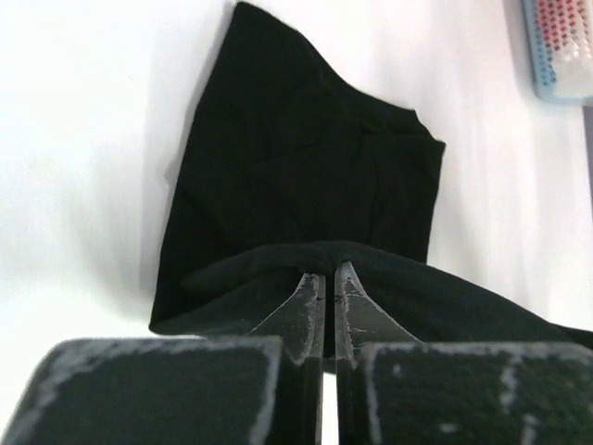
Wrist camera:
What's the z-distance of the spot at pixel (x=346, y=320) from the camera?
8.9 centimetres

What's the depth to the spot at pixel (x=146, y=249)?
27.7 centimetres

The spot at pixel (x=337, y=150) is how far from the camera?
36.5 centimetres

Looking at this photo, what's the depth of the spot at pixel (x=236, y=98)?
31.6 centimetres

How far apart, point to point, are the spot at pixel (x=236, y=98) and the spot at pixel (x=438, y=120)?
25.9 centimetres

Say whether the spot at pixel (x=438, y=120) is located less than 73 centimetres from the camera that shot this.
yes

